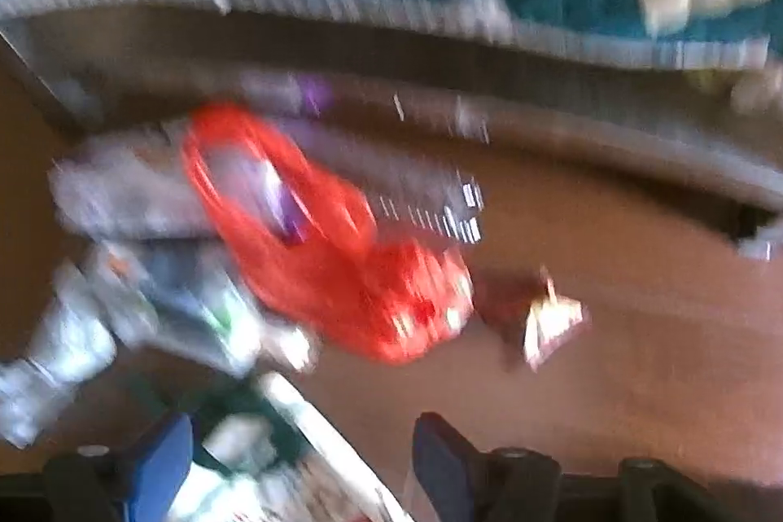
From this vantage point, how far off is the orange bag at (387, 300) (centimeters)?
~36.2 centimeters
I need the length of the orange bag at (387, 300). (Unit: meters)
~0.205 meters
